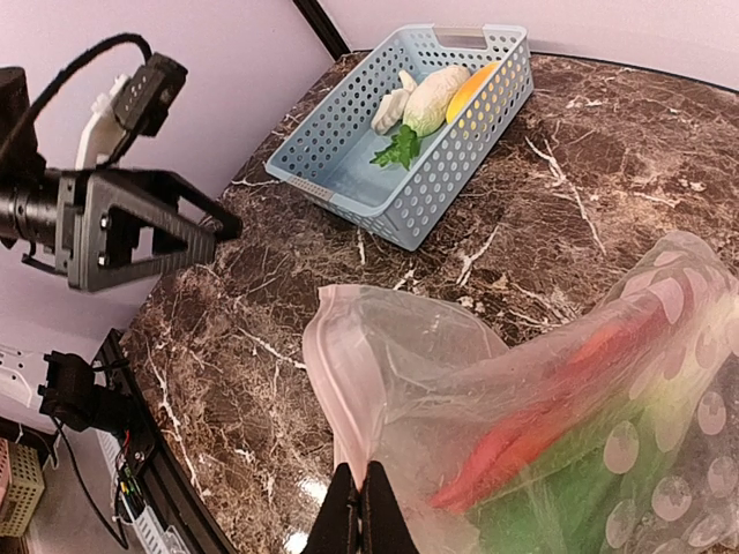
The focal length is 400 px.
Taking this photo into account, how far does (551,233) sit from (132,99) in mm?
346

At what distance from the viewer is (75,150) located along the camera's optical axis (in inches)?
19.31

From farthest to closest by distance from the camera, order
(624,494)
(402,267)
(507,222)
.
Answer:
(402,267), (507,222), (624,494)

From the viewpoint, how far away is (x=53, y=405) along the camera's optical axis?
36.3 centimetres

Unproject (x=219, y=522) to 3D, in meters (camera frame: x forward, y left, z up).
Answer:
(0.342, 0.145, -0.255)

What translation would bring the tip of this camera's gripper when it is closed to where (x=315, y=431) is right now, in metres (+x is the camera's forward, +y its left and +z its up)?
(0.254, 0.040, -0.090)

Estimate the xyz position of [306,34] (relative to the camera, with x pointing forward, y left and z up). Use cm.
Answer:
(69.6, 10.6, 49.7)

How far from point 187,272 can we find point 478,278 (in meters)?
0.45

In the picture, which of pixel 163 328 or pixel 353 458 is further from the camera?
pixel 163 328

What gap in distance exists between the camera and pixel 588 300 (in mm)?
284

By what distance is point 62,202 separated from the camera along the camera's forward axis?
0.592 ft

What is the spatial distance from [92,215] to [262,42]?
62.4 cm

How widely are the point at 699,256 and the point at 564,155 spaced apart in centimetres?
18.2

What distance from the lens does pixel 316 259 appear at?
0.46m

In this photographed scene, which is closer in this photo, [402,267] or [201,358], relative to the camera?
[402,267]

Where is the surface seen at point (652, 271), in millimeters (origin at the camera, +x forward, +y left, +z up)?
(241, -221, 5)

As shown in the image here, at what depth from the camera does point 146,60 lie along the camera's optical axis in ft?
0.66

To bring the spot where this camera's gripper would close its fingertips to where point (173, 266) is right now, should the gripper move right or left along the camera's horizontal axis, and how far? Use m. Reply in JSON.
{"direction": "left", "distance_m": 0.101}

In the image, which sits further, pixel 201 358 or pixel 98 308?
pixel 98 308

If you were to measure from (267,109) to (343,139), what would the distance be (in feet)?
0.94

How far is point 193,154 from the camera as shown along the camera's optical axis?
635 mm

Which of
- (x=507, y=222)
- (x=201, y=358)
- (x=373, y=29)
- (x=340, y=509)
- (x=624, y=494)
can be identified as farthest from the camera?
(x=373, y=29)

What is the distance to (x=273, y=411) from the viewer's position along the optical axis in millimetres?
381

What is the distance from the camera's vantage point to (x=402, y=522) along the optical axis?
0.07 m

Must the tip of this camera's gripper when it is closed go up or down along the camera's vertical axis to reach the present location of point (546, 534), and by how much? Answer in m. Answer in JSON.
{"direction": "down", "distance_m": 0.103}

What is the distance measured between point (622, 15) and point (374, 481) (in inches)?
21.60

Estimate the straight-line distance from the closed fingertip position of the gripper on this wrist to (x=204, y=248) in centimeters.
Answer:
15.3
